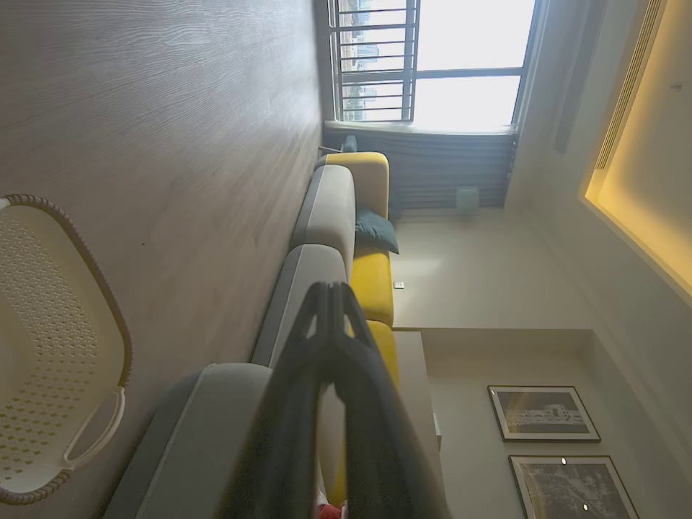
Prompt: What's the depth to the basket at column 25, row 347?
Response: 0.47 meters

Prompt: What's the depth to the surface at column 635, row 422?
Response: 2.45 meters

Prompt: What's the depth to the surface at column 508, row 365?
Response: 2.90 meters

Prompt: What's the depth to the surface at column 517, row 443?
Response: 2.39 meters

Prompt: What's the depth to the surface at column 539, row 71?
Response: 3.55 meters

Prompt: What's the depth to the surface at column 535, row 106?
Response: 3.73 meters

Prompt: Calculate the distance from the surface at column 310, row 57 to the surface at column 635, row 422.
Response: 3.73 meters

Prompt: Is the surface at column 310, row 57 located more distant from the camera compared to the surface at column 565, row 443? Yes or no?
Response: yes

